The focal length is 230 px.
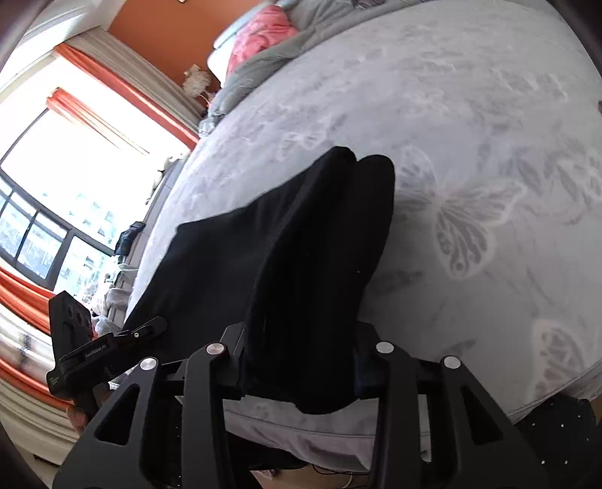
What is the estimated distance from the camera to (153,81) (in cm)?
145.8

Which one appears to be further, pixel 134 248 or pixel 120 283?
pixel 134 248

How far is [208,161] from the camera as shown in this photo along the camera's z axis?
25.29 inches

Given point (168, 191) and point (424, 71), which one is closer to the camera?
point (424, 71)

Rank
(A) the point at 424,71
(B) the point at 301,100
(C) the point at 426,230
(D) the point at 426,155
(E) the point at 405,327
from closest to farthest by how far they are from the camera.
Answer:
1. (E) the point at 405,327
2. (C) the point at 426,230
3. (D) the point at 426,155
4. (A) the point at 424,71
5. (B) the point at 301,100

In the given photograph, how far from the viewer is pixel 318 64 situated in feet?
1.793

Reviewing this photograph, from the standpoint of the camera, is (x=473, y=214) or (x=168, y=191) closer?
(x=473, y=214)

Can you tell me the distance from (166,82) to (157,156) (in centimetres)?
78.7

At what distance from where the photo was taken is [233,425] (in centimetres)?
16.9

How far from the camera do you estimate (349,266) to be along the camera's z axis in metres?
0.111

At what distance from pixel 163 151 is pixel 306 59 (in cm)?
178.7

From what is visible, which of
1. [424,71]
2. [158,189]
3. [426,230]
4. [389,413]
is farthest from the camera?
[158,189]

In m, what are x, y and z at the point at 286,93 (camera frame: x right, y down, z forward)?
(-0.036, -0.408, 0.533)

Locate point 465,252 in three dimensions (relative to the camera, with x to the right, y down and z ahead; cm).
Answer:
(11.0, 0.5, 12.5)

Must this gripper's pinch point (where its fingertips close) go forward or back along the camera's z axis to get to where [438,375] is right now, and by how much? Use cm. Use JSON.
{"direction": "back", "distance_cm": 6.7}

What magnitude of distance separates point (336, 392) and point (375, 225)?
8.8 centimetres

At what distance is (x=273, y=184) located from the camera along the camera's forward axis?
31.4 centimetres

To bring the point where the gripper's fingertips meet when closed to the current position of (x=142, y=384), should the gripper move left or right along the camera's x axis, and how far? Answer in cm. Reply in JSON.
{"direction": "left", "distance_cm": 5.2}

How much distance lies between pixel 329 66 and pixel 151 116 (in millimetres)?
1757

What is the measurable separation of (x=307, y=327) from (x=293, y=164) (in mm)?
251

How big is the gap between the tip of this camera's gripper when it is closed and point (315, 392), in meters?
0.052

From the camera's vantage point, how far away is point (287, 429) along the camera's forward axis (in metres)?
0.141

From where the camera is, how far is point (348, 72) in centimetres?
37.7

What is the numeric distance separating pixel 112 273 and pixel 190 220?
4.223 ft

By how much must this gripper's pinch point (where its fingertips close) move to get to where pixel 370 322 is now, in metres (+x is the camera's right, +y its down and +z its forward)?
(0.048, 0.017, 0.018)

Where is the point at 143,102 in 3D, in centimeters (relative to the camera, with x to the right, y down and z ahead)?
(-129.2, -117.8, 131.8)

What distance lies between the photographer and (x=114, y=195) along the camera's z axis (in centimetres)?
174.8
